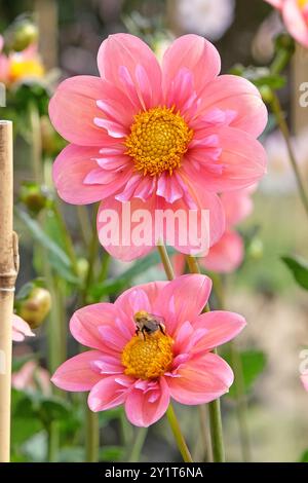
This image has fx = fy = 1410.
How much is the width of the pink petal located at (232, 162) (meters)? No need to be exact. My estimate is 0.02 meters.
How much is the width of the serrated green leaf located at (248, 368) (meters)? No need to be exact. My estimate is 0.03 meters.
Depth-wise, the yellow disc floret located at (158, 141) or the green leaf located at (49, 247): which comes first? The yellow disc floret, I think.
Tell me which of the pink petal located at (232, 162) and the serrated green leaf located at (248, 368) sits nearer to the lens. It's the pink petal.
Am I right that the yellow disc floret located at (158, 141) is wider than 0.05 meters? No
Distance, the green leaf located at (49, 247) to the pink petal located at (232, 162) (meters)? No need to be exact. Just about 0.24 meters.
